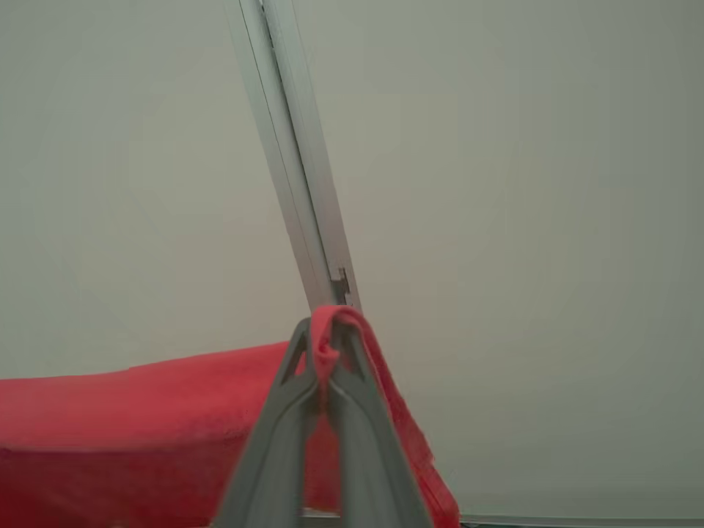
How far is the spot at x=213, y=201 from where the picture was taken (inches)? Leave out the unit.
17.8

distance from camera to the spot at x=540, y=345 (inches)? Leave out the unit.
16.7

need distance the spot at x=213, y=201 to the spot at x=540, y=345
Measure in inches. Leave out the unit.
16.8

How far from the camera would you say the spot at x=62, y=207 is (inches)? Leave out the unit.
19.4

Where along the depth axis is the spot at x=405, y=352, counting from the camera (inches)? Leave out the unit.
18.0

